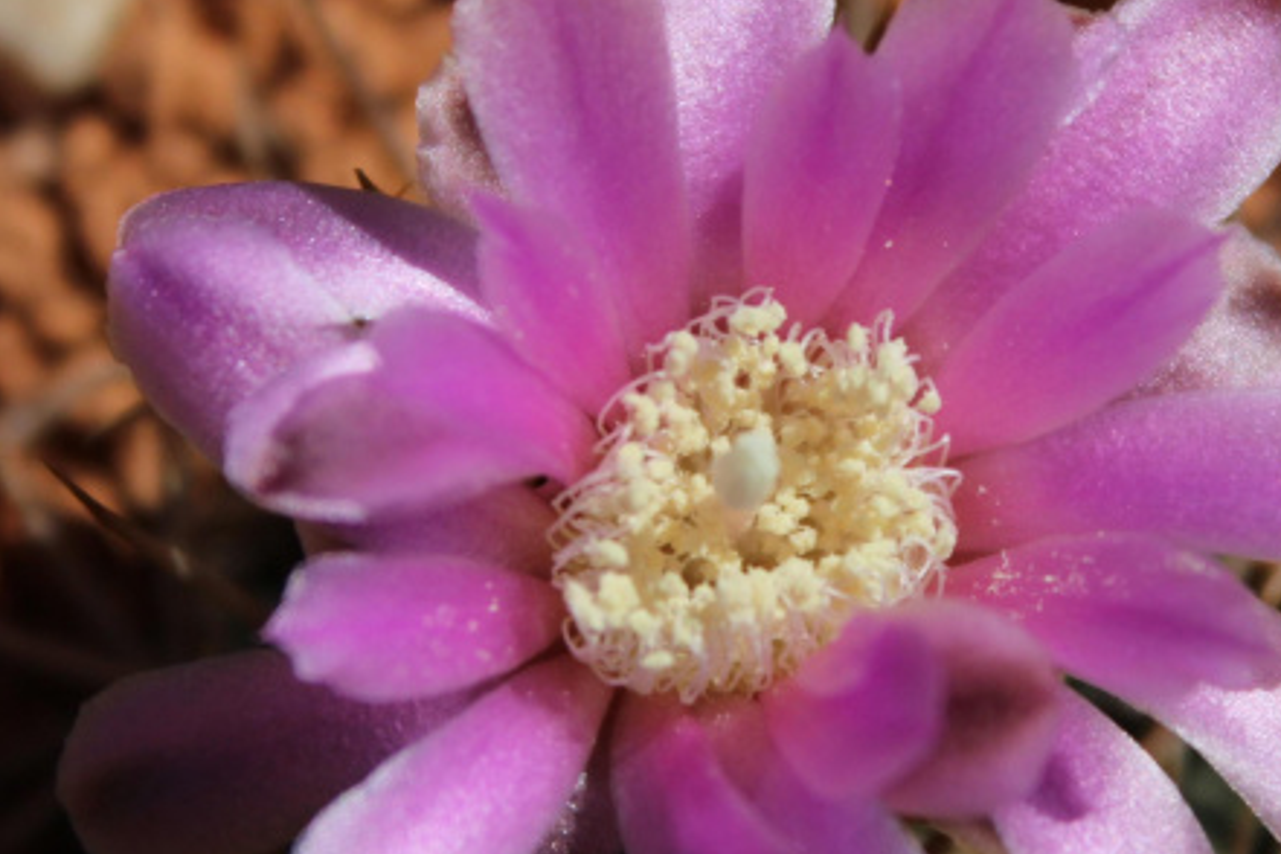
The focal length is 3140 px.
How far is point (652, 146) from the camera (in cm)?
10.2
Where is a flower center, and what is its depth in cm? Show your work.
Pixel: (750, 503)
Endpoints: (579, 657), (910, 358)
Apparent span = sqrt((910 - 579)**2 + (657 - 358)**2) = 446 px
Real span ~ 1.5 cm
Distance = focal length * real span / apparent span = 3140 * 1.5 / 446 = 10.6 cm
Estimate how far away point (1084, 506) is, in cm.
10.3
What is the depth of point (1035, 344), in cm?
10.3
